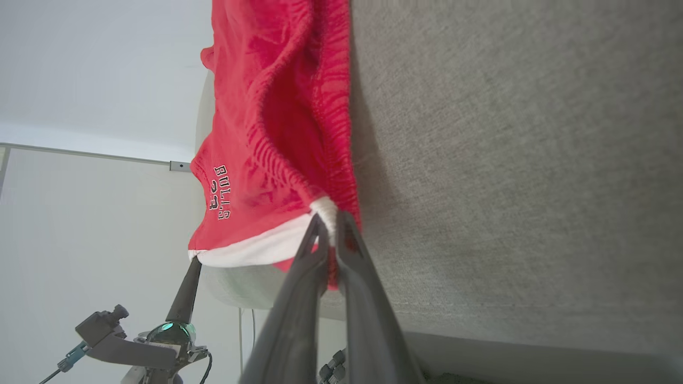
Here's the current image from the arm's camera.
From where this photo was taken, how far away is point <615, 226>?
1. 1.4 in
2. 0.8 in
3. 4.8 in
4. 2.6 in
4. 2.6 in
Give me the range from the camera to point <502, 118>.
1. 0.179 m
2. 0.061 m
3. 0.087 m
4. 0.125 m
3. 0.087 m
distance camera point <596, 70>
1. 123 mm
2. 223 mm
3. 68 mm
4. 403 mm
3. 68 mm
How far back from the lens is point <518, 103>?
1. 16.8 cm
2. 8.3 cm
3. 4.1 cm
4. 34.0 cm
2. 8.3 cm
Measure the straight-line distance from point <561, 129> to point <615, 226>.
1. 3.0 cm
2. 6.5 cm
1. 3.0 cm
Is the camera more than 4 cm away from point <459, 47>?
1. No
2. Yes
2. Yes
